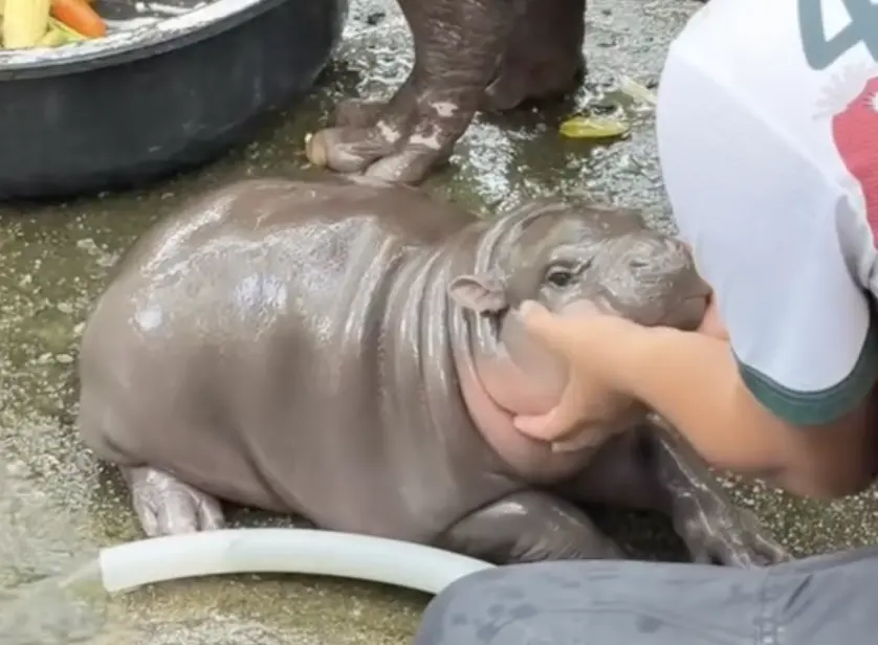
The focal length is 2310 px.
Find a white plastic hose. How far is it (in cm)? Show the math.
Pixel: (281, 557)
Edge pixels: (99, 557), (491, 566)
Size in the image = sqrt((491 - 99)^2 + (566 - 557)^2) = 392 px
Physical size ≈ 38.0 cm
Distance = focal length * physical size / size in the image = 2310 * 38.0 / 392 = 223.9 cm
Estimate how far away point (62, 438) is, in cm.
244.3
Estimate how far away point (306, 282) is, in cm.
221.5
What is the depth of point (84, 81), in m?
2.677
